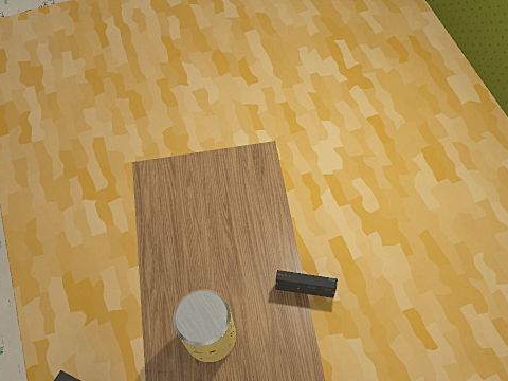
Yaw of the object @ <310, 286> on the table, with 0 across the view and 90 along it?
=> approx. 10°
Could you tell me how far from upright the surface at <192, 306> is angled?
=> approx. 90°
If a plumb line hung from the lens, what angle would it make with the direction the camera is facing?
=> approx. 28°
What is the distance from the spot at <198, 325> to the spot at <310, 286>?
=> approx. 7 inches
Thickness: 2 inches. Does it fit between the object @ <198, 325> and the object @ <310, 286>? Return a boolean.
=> true
